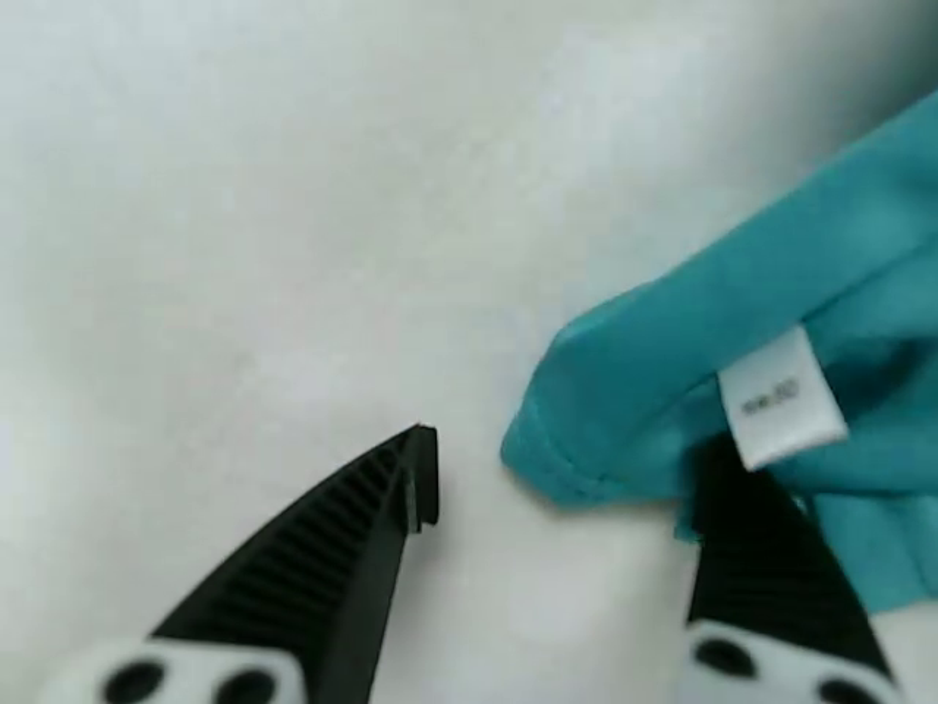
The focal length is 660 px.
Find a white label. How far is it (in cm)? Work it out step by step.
Location: (780, 399)
Edge pixels: (756, 351), (797, 451)
Size in the image = sqrt((797 - 756)^2 + (451 - 351)^2) = 108 px
Physical size ≈ 1.7 cm
Depth = focal length * physical size / size in the image = 660 * 1.7 / 108 = 10.4 cm
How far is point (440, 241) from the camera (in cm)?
13.5
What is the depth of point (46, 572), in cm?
16.2
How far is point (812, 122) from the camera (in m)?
0.120
